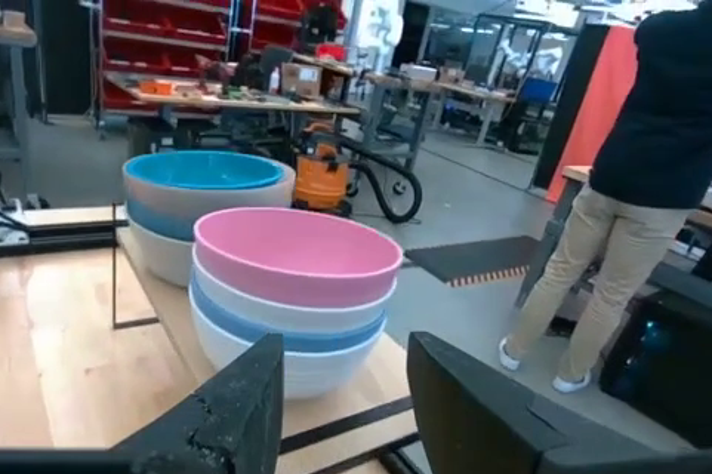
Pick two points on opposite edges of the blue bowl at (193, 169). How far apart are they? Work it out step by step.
Physical span ≈ 15.6 cm
Opposite edges: (125, 170), (281, 170)
Span in pixels = 281 − 125 = 156 px
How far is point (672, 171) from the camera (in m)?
1.622
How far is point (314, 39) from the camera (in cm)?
435.9
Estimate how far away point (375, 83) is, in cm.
377.8
